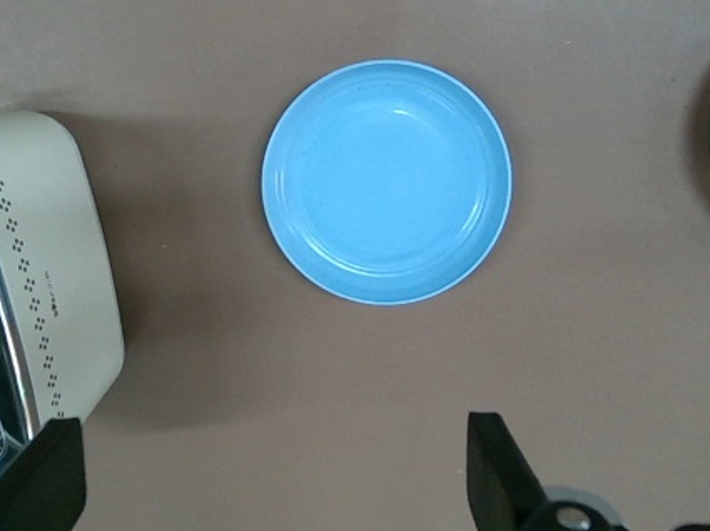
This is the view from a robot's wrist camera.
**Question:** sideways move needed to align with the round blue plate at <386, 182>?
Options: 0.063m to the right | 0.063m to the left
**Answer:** 0.063m to the right

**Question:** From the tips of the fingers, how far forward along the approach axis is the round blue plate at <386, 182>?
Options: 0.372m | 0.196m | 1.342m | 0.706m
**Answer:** 0.372m

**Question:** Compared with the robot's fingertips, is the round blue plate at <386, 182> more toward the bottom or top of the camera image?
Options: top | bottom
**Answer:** top

